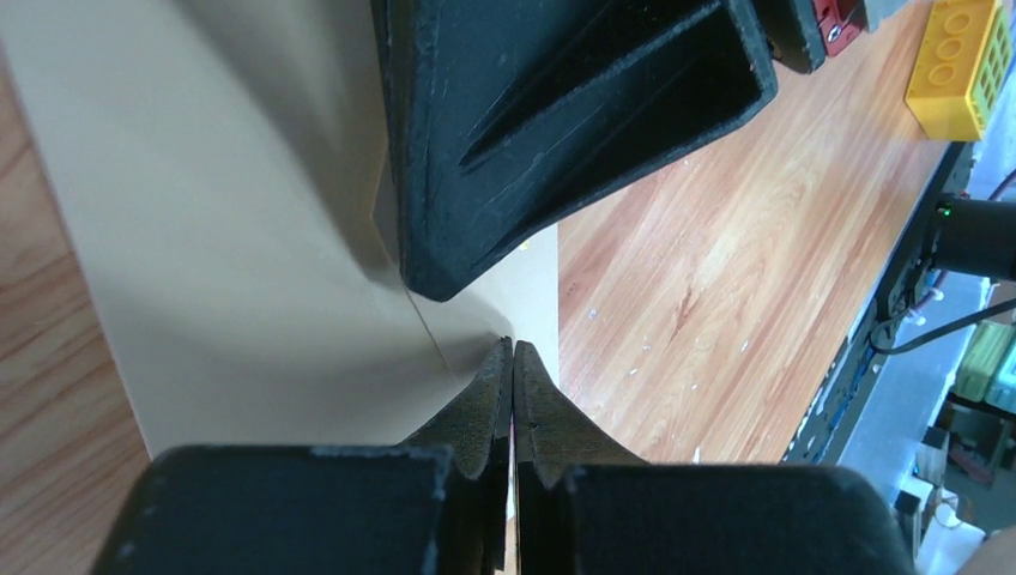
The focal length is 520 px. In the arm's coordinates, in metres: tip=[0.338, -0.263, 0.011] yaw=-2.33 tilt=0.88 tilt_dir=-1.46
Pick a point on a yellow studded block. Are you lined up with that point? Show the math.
Yellow studded block: pixel (965, 56)
Spot straight below the gripper: (500, 347)
Offset right in the image ≈ 0.346 m
Offset up in the image ≈ 0.119 m
Image right, in the arm's axes = (cos(yaw), sin(yaw)) = (cos(-2.33), sin(-2.33)) = (-0.688, -0.725)
Image up, in the arm's axes = (-sin(yaw), cos(yaw)) = (0.725, -0.688)
Move = offset right * image right + offset up * image up = 0.346 * (-0.688, -0.725) + 0.119 * (0.725, -0.688) = (-0.152, -0.333) m
New position = tip + move = (0.338, -0.263) + (-0.152, -0.333) = (0.186, -0.596) m
Length of the move = sqrt((-0.152)^2 + (-0.333)^2) = 0.366 m
Lined up (within 0.02 m)? 0.366 >= 0.02, so no
